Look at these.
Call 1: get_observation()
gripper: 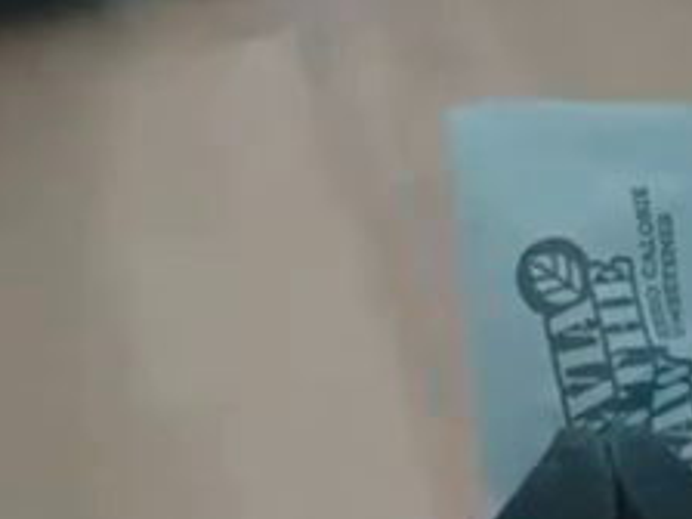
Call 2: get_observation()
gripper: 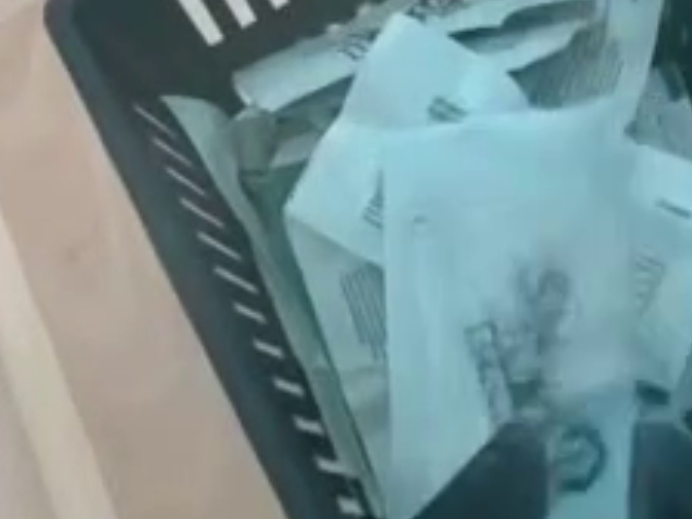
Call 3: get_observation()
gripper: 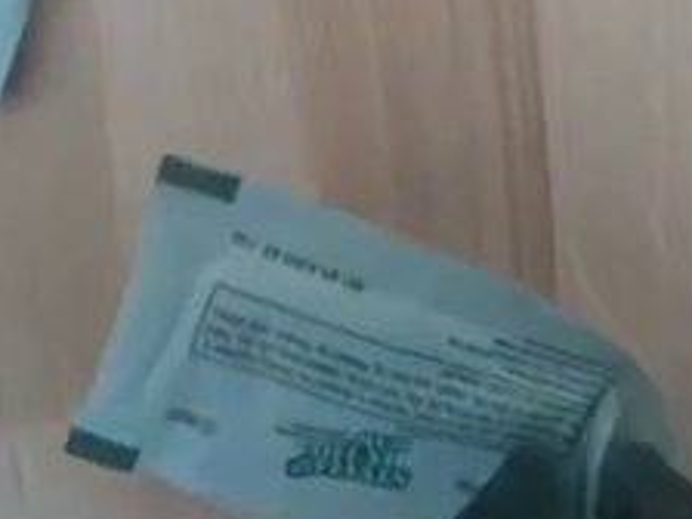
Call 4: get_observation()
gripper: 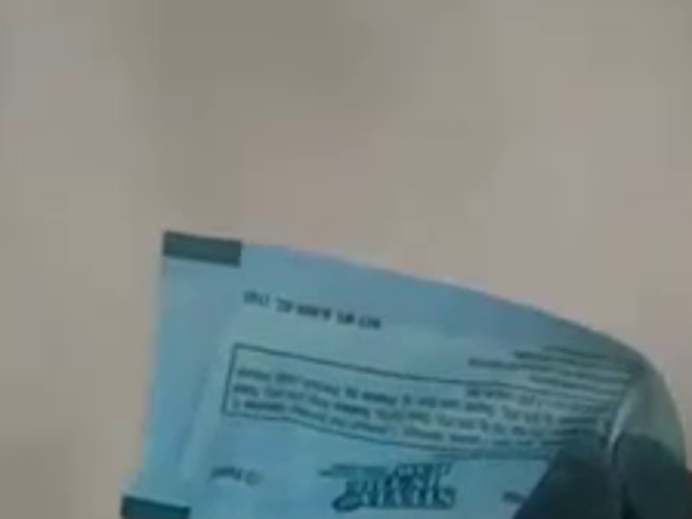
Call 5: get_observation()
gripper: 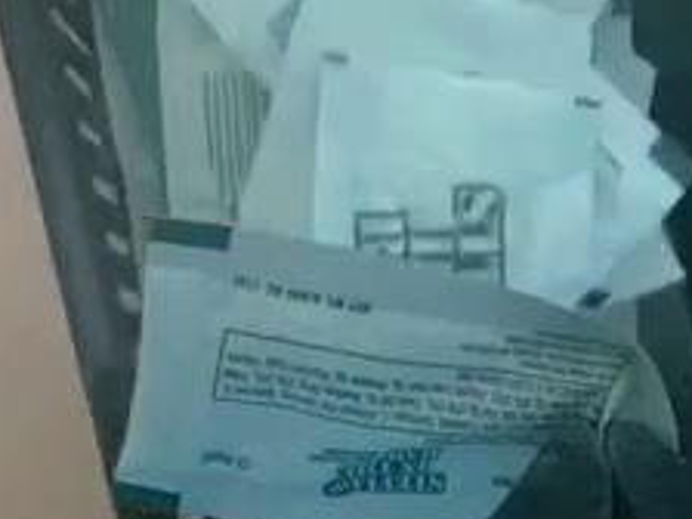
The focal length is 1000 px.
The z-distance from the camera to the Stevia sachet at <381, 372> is 11 cm.
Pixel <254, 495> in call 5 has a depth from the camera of 11 cm.
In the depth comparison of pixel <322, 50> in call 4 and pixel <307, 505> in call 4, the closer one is pixel <307, 505> in call 4.
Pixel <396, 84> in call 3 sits 8 cm from the camera.
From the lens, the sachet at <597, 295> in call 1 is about 11 cm away.
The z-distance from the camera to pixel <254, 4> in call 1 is 52 cm.
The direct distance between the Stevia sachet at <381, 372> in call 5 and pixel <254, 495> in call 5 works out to 2 cm.
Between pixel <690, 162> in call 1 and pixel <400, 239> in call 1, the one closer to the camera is pixel <690, 162> in call 1.
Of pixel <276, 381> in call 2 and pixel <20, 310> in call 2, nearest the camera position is pixel <276, 381> in call 2.
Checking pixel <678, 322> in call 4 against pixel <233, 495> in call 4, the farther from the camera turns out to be pixel <678, 322> in call 4.
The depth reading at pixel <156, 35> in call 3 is 9 cm.
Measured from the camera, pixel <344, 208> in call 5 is 11 cm away.
